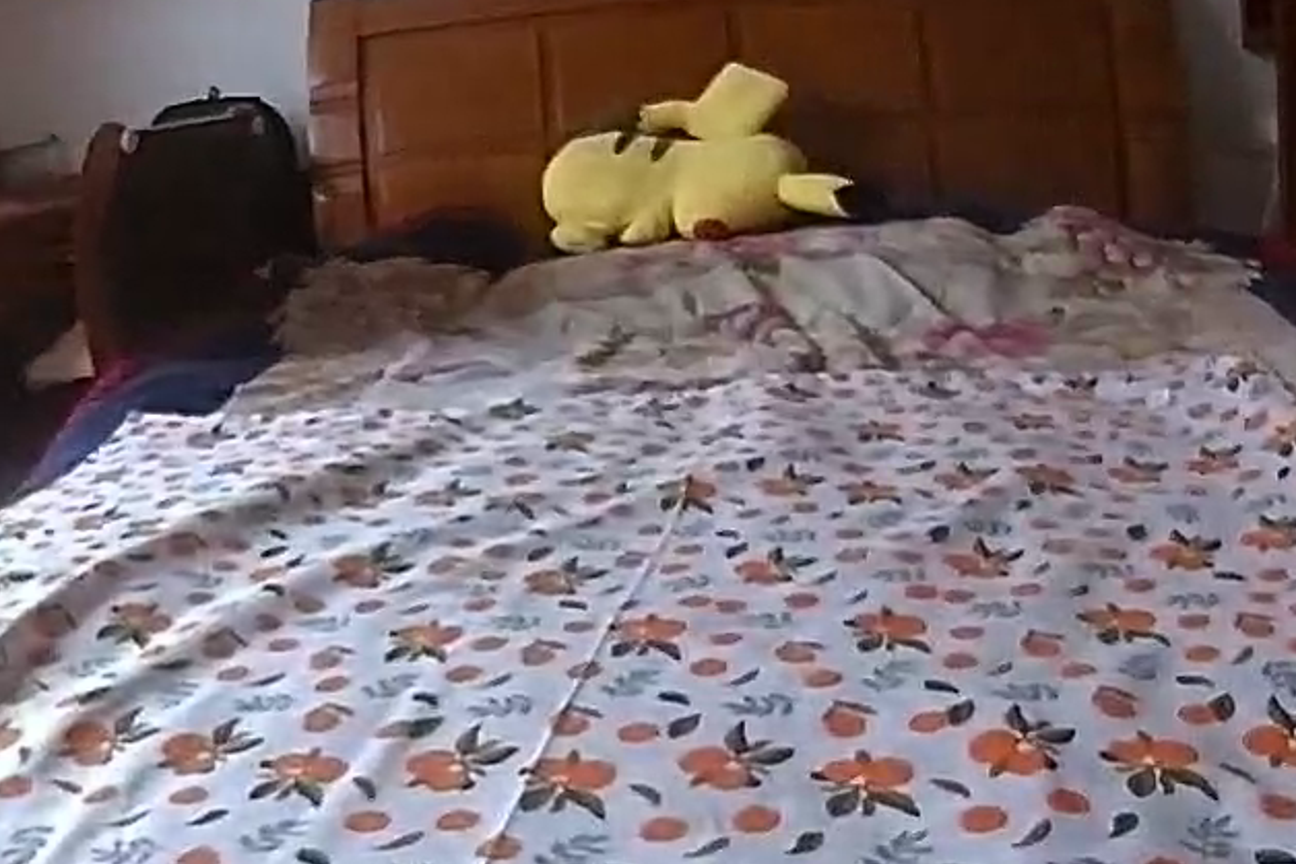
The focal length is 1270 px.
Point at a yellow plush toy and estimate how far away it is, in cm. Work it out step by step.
Pixel: (702, 168)
Endpoints: (543, 183), (783, 139)
Apparent size = √((783 - 543)² + (183 - 139)²) = 244 px
True size ≈ 37.4 cm
Distance from the camera = focal length · true size / apparent size = 1270 · 37.4 / 244 = 194.7 cm
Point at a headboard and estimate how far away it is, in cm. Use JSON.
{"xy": [1012, 75], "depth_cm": 186.3}
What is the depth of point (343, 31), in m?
2.102
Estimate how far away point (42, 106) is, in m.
2.321
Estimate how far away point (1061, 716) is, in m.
0.591
